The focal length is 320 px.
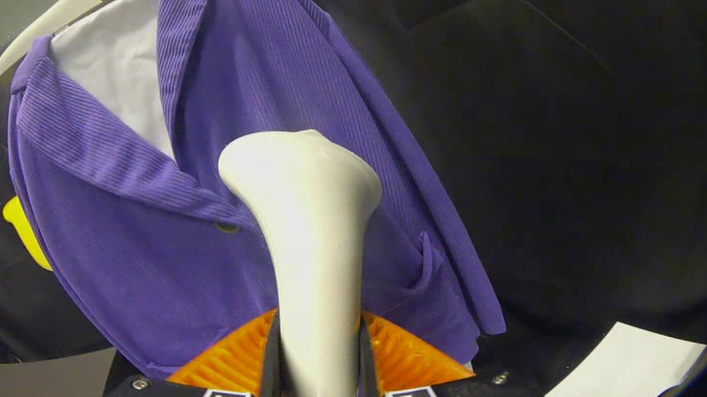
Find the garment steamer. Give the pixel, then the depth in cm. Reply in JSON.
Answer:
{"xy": [307, 241], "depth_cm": 12.4}

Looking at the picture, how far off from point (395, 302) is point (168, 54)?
27.4 cm

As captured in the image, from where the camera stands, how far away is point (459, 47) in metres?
0.65

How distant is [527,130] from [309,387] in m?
0.70

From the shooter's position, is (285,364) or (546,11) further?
(546,11)

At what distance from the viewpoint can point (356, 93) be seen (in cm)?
20.5

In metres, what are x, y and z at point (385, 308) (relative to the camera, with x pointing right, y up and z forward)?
(0.026, -0.096, 0.230)

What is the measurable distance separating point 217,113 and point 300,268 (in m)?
0.15

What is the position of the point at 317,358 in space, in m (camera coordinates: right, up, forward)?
(-0.012, -0.071, 0.108)

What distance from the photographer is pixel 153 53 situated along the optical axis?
194mm

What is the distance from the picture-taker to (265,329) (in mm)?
122

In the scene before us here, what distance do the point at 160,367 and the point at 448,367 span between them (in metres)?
0.28

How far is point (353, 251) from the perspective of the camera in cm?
13.1

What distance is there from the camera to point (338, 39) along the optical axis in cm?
20.2

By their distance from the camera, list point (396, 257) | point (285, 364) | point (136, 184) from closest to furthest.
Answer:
point (285, 364), point (136, 184), point (396, 257)

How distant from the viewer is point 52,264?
18.5cm

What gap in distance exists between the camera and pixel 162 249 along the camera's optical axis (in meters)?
0.21

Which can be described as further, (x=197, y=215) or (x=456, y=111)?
(x=456, y=111)
